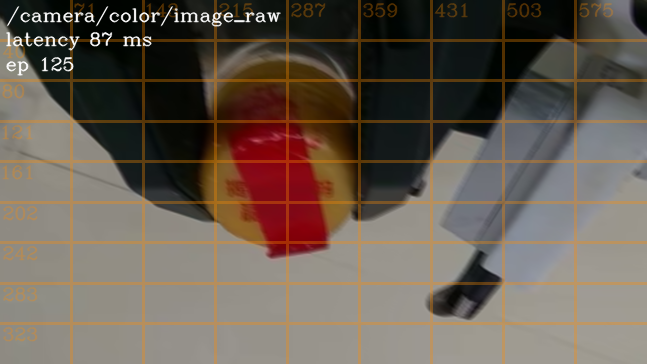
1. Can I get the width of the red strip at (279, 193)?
1.1 cm
